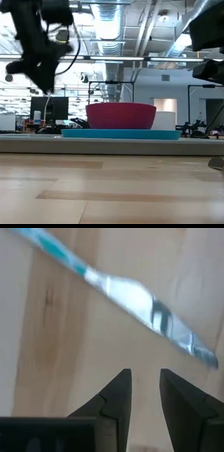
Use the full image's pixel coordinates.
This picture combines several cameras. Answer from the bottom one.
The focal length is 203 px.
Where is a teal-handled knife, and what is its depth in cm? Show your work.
Position in the image: (132, 296)
Edges: (111, 300), (126, 278)
Size in the image = √((126 - 111)² + (300 - 278)²) = 27 px
True size ≈ 1.7 cm
Distance = focal length · true size / size in the image = 203 · 1.7 / 27 = 12.8 cm
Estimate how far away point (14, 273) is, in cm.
12.3
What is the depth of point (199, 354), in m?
0.143
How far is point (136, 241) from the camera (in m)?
0.125
